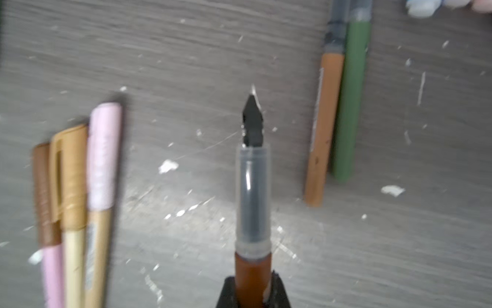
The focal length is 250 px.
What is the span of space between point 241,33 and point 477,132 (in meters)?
0.146

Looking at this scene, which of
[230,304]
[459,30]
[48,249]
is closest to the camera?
[230,304]

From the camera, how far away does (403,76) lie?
13.6cm

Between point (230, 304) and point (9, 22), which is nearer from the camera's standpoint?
point (230, 304)

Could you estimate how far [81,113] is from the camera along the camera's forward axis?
0.150 m

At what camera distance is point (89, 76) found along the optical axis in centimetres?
14.6

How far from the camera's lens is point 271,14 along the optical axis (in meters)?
0.135

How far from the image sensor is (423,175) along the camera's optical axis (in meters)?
0.145

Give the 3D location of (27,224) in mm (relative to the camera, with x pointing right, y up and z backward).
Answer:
(-141, -43, -164)

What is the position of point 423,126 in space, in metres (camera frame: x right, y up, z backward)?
(0.102, 0.015, -0.140)

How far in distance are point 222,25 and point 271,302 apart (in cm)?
12.7

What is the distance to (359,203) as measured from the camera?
14.9cm

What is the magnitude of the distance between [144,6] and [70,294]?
0.553 feet

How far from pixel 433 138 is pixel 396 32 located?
0.197 ft

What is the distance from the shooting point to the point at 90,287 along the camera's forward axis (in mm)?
158

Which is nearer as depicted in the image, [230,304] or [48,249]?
[230,304]

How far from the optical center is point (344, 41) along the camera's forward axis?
4.99 inches
